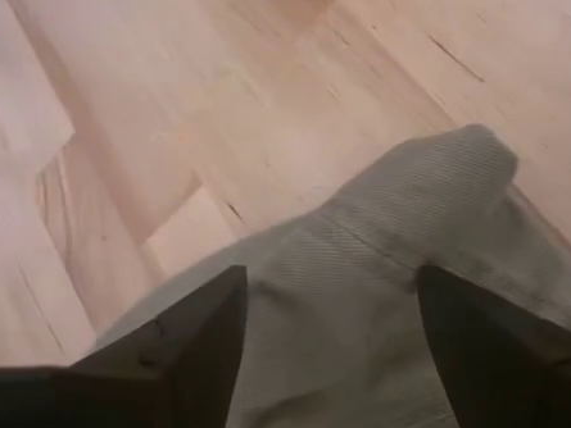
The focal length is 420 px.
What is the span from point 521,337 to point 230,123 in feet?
0.478

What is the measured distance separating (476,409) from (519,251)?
6.1 cm

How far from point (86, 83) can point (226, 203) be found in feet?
0.378

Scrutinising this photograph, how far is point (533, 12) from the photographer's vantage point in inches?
5.26

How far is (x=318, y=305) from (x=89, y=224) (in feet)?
0.477

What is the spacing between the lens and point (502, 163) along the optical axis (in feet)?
0.372

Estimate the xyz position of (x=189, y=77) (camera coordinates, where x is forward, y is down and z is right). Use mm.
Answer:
(196, -64, -45)

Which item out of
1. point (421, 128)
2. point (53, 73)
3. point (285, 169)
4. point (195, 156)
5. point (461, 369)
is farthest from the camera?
point (53, 73)

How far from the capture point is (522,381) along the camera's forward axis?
6.4 centimetres

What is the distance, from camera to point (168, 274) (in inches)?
7.51

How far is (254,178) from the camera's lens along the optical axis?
0.175m

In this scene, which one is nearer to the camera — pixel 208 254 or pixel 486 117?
pixel 486 117

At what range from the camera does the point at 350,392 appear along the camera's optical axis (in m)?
0.141

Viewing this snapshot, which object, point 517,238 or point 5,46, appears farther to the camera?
point 5,46

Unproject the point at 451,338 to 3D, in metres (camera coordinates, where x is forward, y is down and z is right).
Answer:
(0.087, 0.026, 0.035)

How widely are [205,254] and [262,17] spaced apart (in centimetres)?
10.6

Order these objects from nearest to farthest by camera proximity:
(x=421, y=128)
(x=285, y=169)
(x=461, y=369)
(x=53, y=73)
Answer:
(x=461, y=369) → (x=421, y=128) → (x=285, y=169) → (x=53, y=73)

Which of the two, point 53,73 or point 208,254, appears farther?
point 53,73

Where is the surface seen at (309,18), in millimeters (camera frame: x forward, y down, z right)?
(171, -81, 10)

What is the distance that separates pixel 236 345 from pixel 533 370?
0.192 ft

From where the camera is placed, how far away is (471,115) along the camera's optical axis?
5.49 inches

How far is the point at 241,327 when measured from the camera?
0.097 meters

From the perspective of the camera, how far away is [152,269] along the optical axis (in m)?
0.195
